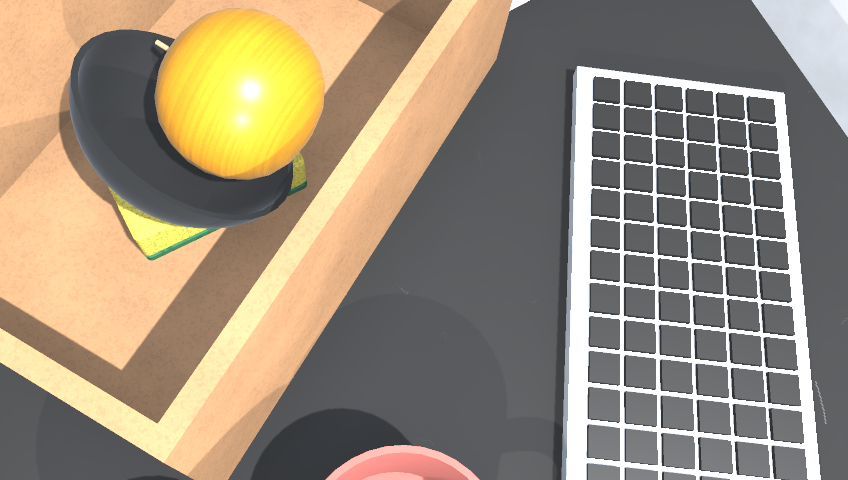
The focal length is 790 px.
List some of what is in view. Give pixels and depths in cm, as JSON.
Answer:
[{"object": "keyboard", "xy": [683, 286], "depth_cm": 42.9}]

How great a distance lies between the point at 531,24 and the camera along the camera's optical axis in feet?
1.673

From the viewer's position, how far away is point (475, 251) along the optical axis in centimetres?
44.6

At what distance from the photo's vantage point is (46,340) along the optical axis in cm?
40.5

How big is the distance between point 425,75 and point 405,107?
0.018m

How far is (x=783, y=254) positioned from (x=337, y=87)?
10.79 inches

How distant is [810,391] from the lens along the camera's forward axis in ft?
1.361

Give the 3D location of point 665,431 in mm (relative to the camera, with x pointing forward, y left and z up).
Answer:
(401, -122, -97)

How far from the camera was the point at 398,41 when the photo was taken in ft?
1.618

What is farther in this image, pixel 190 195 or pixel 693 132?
pixel 693 132

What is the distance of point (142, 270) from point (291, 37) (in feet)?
0.510

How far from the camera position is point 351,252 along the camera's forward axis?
1.273ft

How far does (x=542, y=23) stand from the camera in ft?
1.676

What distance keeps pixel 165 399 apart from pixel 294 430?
6.7 cm

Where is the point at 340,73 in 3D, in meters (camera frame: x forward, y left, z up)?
(0.481, 0.051, 0.101)

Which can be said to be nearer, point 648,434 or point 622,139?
point 648,434

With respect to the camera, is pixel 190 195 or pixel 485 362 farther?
pixel 485 362

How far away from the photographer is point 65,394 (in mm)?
282
